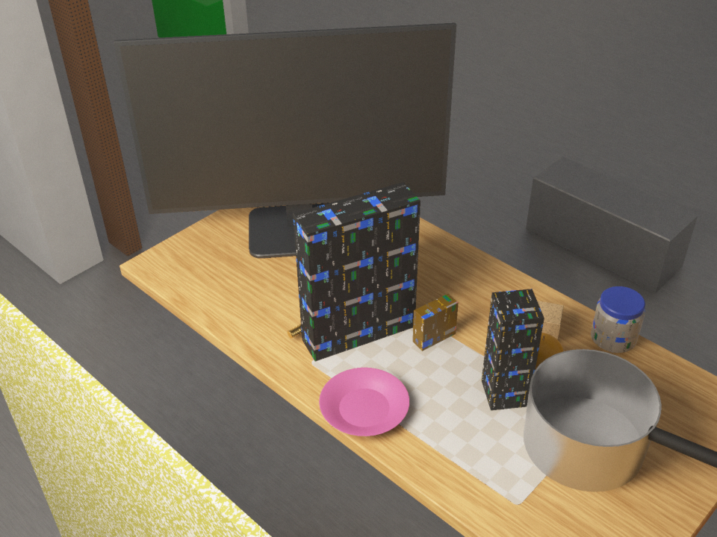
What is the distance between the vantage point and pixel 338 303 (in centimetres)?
150.7

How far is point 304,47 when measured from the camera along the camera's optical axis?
158.9cm

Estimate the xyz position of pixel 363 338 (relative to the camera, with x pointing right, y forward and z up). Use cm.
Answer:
(0.9, 159.0, -12.8)

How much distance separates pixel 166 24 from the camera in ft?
14.62

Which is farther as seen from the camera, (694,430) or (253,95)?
(253,95)

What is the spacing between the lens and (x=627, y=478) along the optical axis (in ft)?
4.43

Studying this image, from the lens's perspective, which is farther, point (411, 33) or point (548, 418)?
point (411, 33)

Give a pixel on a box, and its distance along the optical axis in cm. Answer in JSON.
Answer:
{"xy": [511, 347], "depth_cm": 138.4}

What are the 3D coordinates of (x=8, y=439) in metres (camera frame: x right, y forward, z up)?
(-1.026, 2.551, -0.502)

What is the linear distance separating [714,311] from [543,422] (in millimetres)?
1866

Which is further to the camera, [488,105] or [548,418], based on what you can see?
[488,105]

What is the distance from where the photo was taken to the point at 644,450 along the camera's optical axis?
132.6 centimetres

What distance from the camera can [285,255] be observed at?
1796 mm

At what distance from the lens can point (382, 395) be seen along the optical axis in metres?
1.50

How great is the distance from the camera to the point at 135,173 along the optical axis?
3.61 metres

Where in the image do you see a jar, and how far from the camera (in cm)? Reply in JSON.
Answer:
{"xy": [618, 319], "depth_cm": 153.0}

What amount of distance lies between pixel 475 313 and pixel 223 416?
3.904ft

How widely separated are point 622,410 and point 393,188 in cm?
53.6

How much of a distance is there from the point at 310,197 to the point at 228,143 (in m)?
0.21
